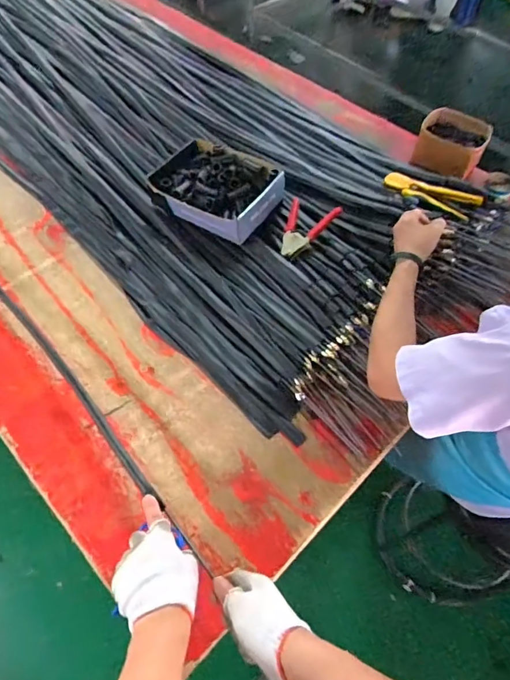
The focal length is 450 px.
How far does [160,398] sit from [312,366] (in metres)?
0.279

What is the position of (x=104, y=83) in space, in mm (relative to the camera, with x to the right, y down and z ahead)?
(-438, -742, 1298)

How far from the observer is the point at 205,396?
31.24 inches

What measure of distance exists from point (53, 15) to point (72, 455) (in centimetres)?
151.3

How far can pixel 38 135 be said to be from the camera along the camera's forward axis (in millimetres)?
1190

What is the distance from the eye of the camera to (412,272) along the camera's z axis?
776mm

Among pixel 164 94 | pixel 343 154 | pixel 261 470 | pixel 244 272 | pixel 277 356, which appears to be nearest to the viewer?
pixel 261 470

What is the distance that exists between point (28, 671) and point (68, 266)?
105.9cm

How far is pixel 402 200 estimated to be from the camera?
37.81 inches

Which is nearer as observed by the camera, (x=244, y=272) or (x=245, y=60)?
(x=244, y=272)

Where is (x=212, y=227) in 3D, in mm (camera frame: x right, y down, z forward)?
(-87, -231, 918)

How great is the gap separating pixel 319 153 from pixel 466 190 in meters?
0.366

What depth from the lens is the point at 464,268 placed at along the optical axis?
85.8cm

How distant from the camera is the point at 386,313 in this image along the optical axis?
0.732 metres

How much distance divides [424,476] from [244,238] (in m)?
0.611

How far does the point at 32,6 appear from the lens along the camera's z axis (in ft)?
4.973

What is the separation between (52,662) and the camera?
1.179 meters

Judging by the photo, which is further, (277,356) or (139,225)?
(139,225)

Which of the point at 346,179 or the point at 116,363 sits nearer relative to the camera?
the point at 116,363

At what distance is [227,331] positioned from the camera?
850mm

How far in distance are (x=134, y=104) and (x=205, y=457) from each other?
1.008 metres

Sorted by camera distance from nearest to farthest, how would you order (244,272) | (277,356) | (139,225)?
(277,356)
(244,272)
(139,225)

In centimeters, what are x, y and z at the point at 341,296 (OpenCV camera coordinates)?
(17.1, -8.5, 88.2)
